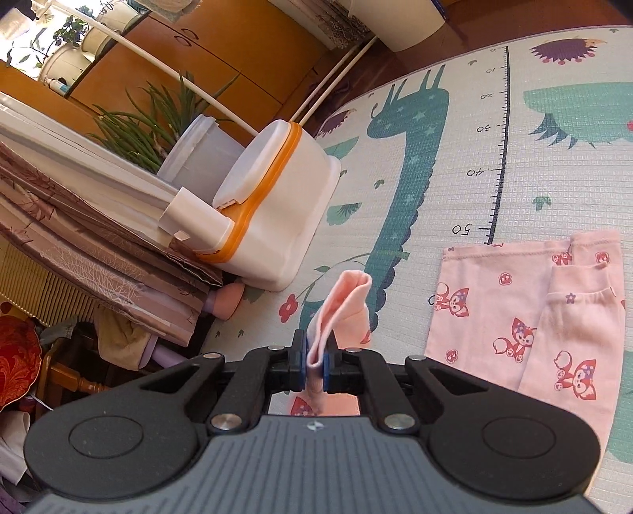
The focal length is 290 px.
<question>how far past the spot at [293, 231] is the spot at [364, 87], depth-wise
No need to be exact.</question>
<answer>Approx. 0.25 m</answer>
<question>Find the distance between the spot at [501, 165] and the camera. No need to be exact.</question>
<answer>Approx. 0.34 m</answer>
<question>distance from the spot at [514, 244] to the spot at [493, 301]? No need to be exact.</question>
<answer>Approx. 0.07 m</answer>
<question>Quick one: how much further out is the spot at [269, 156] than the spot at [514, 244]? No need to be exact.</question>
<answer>Approx. 0.31 m</answer>
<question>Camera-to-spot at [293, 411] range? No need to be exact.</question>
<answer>Approx. 0.42 m</answer>
